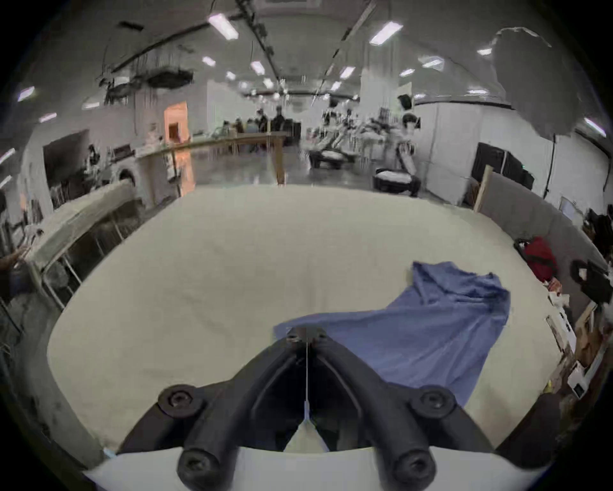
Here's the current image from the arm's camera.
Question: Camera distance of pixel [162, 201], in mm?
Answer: 1890

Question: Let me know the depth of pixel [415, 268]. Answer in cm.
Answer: 40.5

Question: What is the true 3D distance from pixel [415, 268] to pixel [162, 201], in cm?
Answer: 274.5

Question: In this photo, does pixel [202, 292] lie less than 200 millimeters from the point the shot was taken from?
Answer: No.

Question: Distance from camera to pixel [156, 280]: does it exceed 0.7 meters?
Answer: No.

